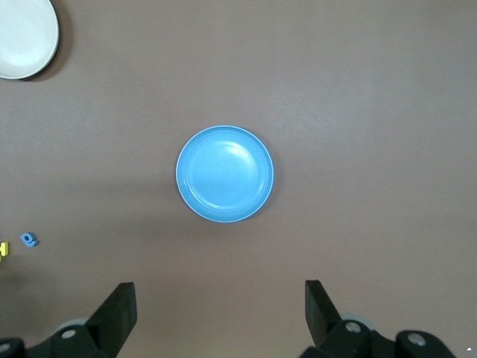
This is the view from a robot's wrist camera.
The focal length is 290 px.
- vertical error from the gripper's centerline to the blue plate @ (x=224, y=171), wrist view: up: 28 mm
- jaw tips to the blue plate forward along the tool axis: 441 mm
